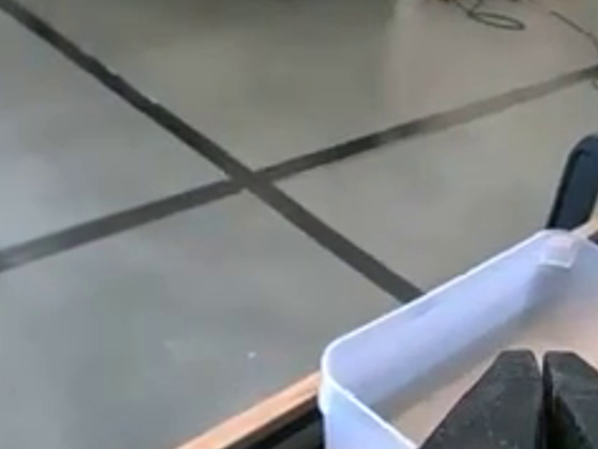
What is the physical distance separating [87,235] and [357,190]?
0.72 m

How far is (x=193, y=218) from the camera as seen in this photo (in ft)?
7.01

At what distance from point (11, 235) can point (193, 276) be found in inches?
16.53

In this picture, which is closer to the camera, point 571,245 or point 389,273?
point 571,245

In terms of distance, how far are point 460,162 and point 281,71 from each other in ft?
2.56

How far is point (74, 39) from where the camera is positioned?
2.99m

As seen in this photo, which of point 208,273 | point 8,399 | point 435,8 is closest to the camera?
point 8,399

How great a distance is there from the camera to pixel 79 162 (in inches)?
91.22

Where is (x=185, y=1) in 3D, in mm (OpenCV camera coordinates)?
(-426, -879, 3412)

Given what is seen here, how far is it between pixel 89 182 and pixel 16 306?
20.17 inches

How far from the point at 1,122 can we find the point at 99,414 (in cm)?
117.5

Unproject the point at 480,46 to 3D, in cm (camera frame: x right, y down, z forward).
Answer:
(76.0, -74.6, 337.0)

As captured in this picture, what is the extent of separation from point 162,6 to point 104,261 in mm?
1684

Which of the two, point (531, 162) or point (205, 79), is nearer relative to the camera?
point (531, 162)

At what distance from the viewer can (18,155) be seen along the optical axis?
7.620 feet

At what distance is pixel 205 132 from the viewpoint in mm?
2528

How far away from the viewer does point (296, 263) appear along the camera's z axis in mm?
2014

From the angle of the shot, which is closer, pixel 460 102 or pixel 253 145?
pixel 253 145

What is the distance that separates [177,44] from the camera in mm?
3073

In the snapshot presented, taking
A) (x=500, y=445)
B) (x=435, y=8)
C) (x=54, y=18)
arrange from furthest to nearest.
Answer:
1. (x=435, y=8)
2. (x=54, y=18)
3. (x=500, y=445)

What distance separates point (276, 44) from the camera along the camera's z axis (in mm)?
3164

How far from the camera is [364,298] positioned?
1915 millimetres

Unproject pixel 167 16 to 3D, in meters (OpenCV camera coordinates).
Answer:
(-0.471, -0.780, 3.263)
